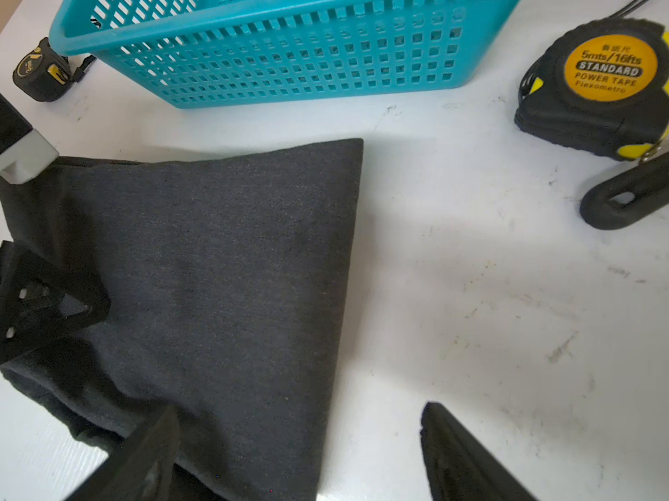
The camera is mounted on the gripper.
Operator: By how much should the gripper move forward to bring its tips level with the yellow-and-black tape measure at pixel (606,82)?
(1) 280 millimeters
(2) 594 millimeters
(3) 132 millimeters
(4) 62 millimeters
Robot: 3
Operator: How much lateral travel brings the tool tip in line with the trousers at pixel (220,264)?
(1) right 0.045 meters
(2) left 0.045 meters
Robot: 2
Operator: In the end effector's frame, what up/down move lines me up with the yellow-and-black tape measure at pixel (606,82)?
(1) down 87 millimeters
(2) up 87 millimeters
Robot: 2
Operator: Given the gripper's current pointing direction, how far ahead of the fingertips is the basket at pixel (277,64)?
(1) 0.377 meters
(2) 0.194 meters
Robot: 2
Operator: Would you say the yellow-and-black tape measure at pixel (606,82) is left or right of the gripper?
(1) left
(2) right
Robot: 2
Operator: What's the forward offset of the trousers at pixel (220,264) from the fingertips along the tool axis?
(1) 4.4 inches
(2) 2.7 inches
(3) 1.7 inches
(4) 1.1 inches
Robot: 1
